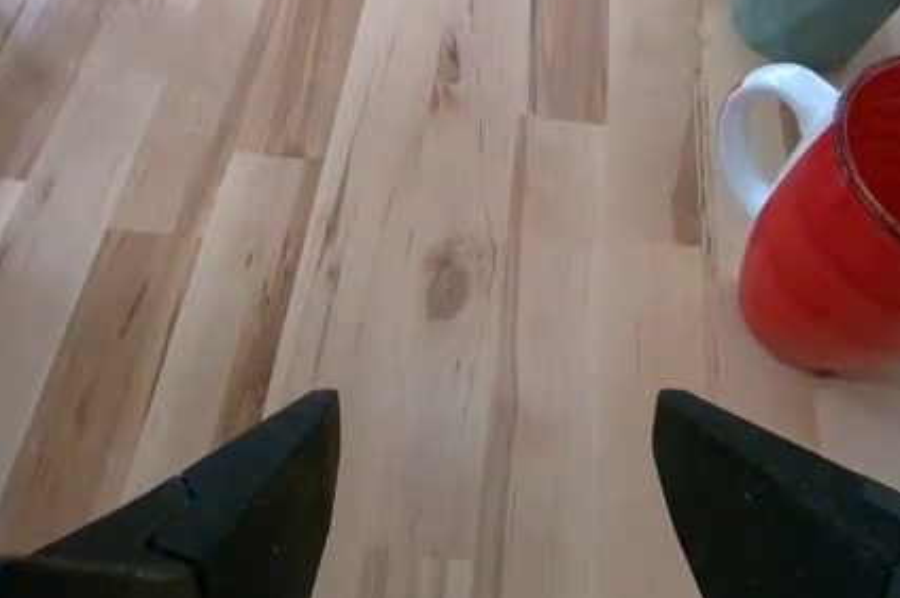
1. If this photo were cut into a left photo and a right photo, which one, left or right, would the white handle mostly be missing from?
left
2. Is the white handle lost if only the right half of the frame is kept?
no
